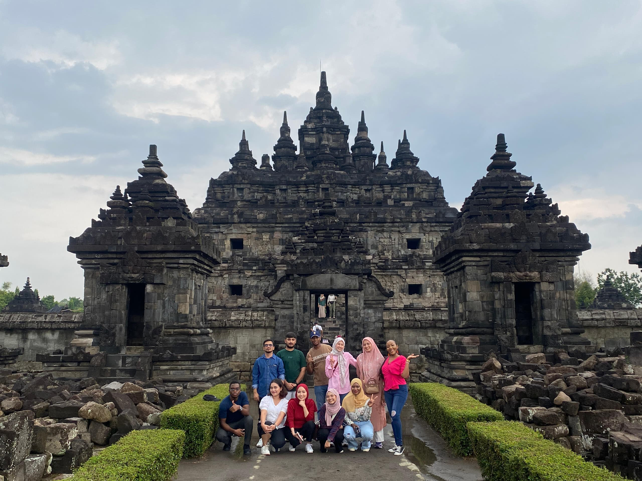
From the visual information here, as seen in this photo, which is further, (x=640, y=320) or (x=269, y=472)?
(x=640, y=320)

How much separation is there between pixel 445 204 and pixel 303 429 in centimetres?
2704

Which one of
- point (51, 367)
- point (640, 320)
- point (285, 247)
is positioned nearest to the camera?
point (51, 367)

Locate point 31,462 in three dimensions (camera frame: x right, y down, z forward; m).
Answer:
(-3.27, 2.50, 5.84)

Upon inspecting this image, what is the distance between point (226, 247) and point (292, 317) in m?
14.2

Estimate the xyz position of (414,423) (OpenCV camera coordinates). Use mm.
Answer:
(1785, 3498, 9914)

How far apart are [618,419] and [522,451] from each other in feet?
7.42

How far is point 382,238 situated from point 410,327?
13616 mm

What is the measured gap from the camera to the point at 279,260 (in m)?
29.1

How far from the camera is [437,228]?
30516mm

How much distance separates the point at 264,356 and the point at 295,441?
1.45m

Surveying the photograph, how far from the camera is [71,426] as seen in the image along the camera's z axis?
678 cm

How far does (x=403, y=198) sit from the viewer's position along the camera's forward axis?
33812 mm

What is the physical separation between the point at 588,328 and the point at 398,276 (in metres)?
13.6

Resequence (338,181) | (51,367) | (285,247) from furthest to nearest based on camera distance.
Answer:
(338,181) → (285,247) → (51,367)

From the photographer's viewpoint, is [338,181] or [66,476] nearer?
[66,476]

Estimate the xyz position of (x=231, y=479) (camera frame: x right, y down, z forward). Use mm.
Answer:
(-1116, 2980, 6449)

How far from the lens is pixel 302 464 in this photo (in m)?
6.96

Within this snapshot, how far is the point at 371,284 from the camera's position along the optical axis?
692 inches

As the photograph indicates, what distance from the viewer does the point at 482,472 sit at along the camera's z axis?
627 centimetres

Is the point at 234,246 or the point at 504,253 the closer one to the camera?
the point at 504,253

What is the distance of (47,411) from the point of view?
7.85 meters

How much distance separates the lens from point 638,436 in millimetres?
6125
